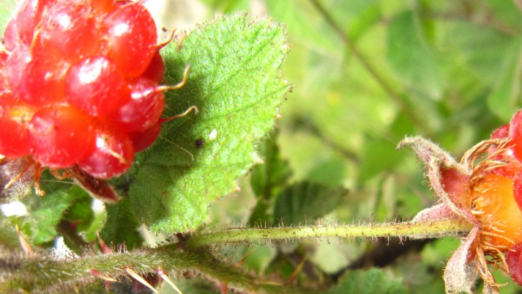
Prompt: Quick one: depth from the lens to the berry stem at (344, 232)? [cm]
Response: I'd estimate 5.4 cm.

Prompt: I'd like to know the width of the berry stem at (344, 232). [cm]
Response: That'd be about 0.1 cm.

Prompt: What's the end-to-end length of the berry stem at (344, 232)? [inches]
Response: 0.7 in.

